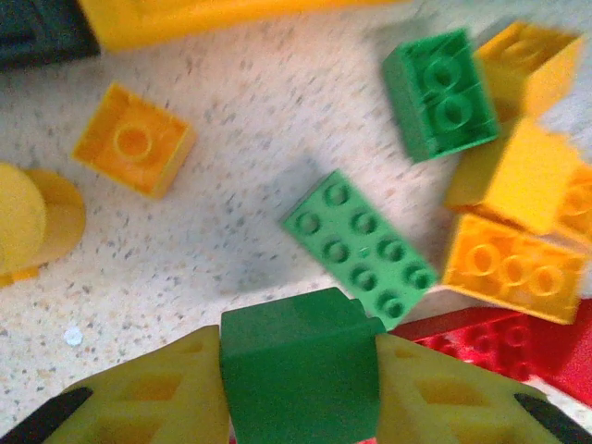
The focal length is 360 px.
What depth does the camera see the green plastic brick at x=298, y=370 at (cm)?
8.6 centimeters
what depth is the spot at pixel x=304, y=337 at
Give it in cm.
8.6 centimeters
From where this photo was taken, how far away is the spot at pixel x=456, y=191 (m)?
0.163 meters
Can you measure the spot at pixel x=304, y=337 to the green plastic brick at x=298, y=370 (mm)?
8 millimeters
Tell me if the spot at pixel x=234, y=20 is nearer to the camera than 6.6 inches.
yep
